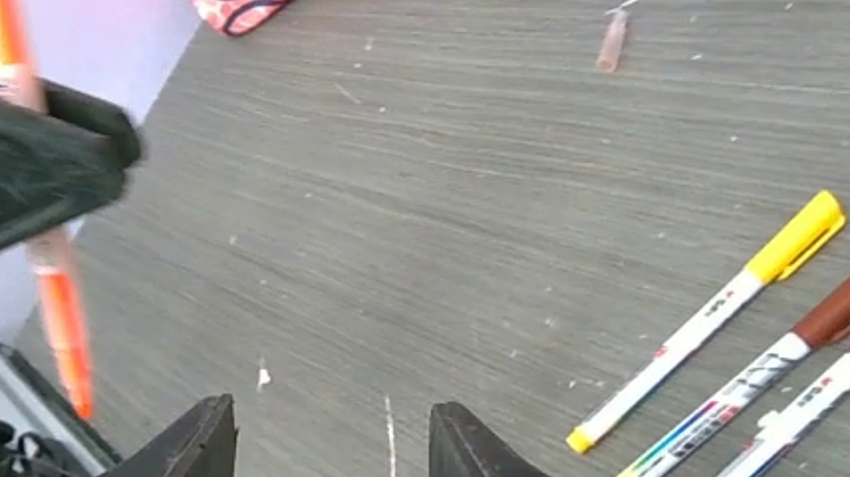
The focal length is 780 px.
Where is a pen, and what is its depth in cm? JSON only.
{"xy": [821, 219], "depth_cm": 30.0}
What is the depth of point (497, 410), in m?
0.37
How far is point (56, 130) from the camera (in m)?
0.16
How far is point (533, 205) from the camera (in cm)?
40.1
